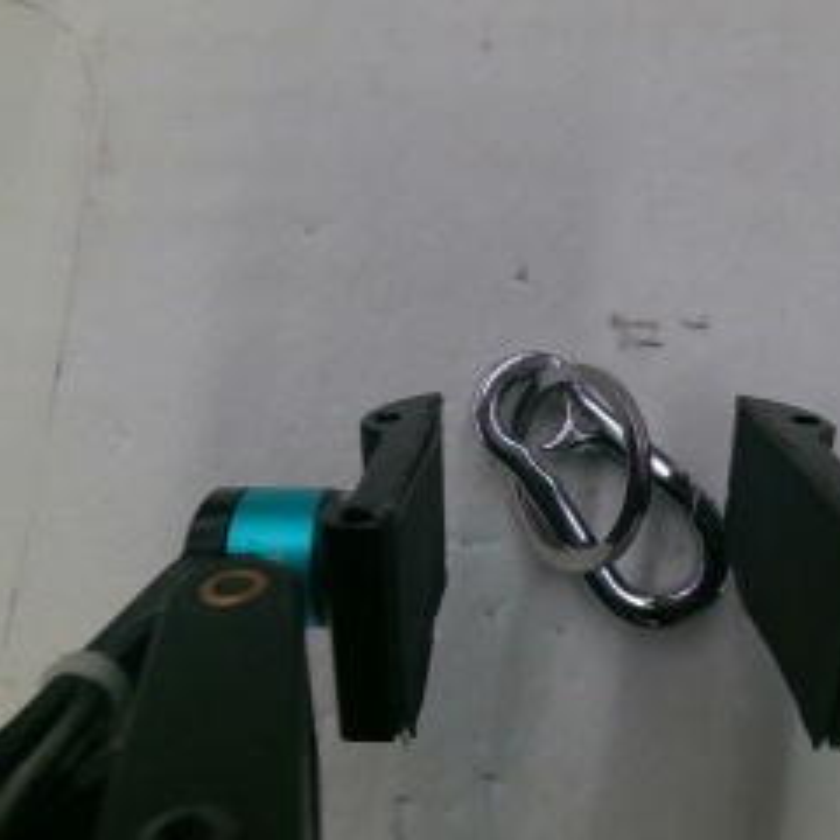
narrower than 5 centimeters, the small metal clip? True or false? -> true
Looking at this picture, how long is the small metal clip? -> ~4.9 centimeters
